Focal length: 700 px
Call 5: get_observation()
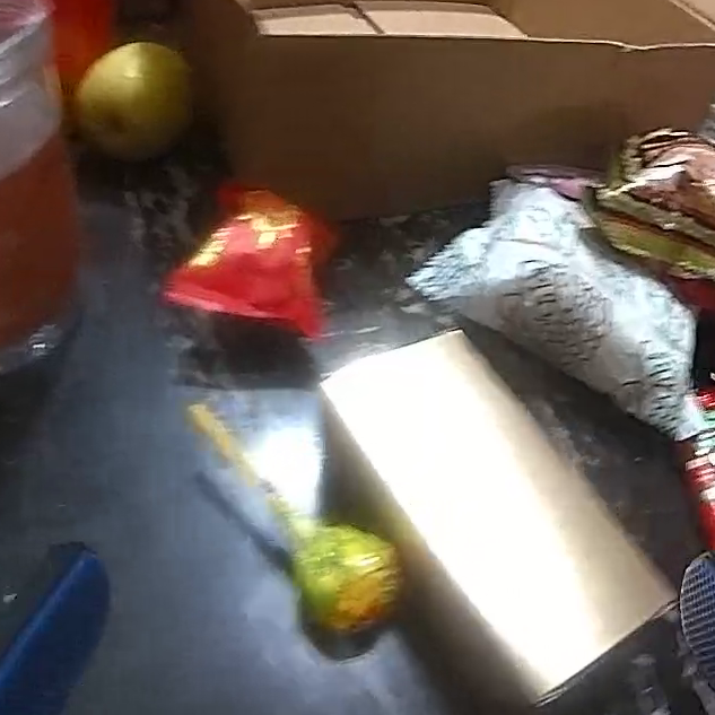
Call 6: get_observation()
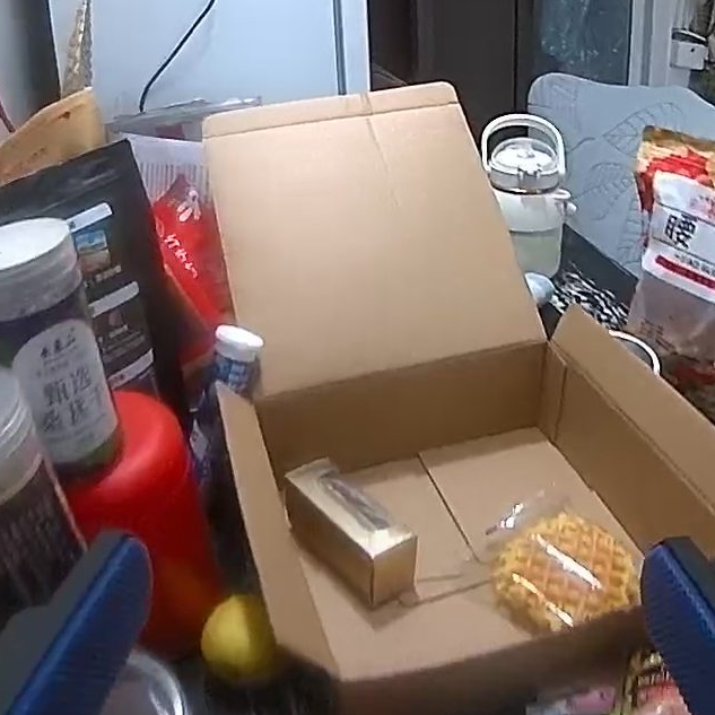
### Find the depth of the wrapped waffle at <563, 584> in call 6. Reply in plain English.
The camera sees the wrapped waffle at <563, 584> in call 6 at a depth of 40.3 cm.

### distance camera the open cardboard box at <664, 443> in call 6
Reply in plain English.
The open cardboard box at <664, 443> in call 6 lies at roughly 41.4 cm from the camera.

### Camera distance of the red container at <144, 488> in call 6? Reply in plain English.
The distance between the lens and the red container at <144, 488> in call 6 is 32.8 cm.

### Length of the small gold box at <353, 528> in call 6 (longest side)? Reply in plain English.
The maximum extent of the small gold box at <353, 528> in call 6 is roughly 11.6 cm.

